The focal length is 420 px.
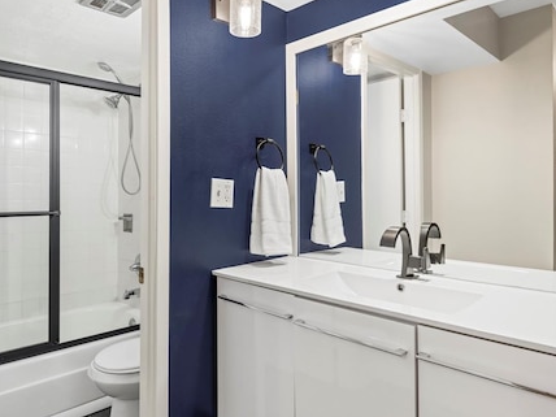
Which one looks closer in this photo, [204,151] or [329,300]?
[329,300]

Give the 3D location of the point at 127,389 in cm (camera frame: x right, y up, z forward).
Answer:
(-70, -84, 189)

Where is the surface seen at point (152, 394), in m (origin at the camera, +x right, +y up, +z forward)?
(-0.48, -0.71, 1.55)

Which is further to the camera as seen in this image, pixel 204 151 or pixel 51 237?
pixel 51 237

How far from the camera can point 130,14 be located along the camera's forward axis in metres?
2.19

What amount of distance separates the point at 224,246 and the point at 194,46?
2.73ft

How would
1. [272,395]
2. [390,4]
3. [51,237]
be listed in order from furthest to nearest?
1. [51,237]
2. [390,4]
3. [272,395]

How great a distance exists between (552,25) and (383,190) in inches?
31.4

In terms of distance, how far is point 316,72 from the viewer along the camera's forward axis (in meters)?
2.11

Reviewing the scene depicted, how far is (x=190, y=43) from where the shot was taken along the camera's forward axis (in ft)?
5.58

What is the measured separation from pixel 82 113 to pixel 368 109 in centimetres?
216

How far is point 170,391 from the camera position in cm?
160

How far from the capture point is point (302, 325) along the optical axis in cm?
141

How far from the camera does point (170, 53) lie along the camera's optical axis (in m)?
1.63

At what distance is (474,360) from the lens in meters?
1.03

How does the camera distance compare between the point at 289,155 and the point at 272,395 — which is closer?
the point at 272,395

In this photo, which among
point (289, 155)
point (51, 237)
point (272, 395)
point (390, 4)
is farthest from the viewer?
point (51, 237)

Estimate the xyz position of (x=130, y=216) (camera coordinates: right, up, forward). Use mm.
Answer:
(-1177, -64, 3281)

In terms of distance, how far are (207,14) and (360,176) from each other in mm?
968

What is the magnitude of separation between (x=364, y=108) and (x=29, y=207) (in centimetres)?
225

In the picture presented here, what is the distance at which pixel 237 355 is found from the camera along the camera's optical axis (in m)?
1.65

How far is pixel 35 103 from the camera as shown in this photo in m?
2.75

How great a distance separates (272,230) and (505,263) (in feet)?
2.94
